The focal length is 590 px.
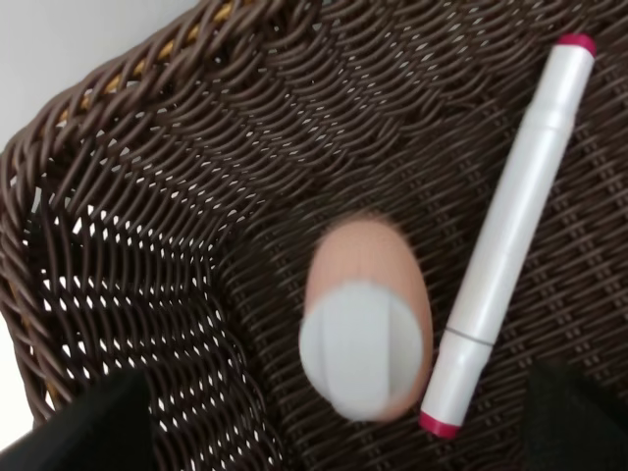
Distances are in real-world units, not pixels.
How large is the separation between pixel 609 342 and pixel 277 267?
13.3cm

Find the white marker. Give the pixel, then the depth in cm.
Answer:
(509,231), 21.7 cm

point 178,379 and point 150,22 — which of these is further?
point 150,22

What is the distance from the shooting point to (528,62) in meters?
0.235

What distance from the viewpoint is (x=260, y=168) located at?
0.788 ft

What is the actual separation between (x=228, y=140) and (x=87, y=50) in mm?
120

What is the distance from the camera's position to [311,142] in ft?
0.776

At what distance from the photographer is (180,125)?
0.205m

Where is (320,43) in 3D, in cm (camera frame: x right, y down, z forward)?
(0.0, -6.4, 19.6)

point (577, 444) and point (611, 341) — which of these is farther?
point (611, 341)

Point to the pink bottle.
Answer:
[364,329]

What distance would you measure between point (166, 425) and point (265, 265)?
82 mm

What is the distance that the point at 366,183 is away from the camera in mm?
251

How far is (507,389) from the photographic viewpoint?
22.8cm

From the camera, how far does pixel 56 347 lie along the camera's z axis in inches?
7.14

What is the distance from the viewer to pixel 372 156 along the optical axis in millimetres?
248

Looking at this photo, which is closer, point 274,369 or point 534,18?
point 534,18

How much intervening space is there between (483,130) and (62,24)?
0.210 metres

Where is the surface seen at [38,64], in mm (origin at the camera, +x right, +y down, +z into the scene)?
(-139, -87, 299)
